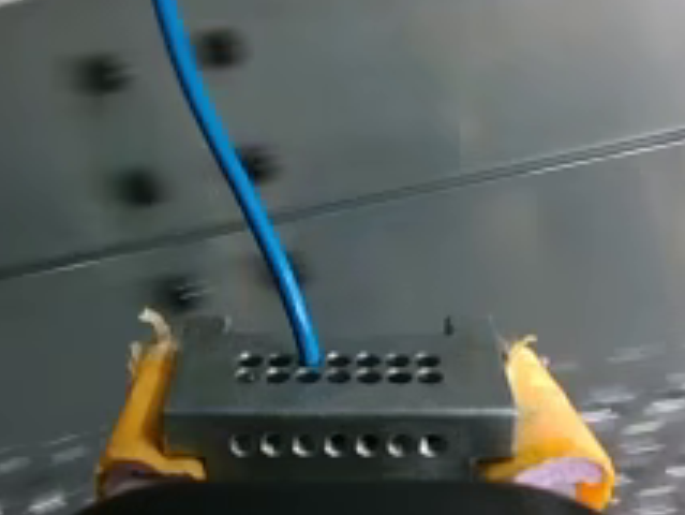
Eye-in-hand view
Q: Estimate how far point (619, 487) lies from point (300, 281) in the physical scene.
[A] 10.5 cm [B] 17.3 cm
A: A
Q: Could you tell me how far apart point (178, 175) and point (403, 297) really are?
[A] 6.7 cm [B] 3.7 cm [C] 12.3 cm
A: A
Q: Give me the range from the camera to point (619, 487).
[A] 7.9 cm [B] 14.6 cm [C] 26.9 cm
A: C
Q: Point (680, 27) — depth?
[A] 4.9 cm [B] 13.8 cm [C] 23.2 cm [D] 8.2 cm
A: C
Q: Could you tell me how far apart point (213, 214) and point (545, 288) really are?
[A] 8.9 cm [B] 6.0 cm
A: A
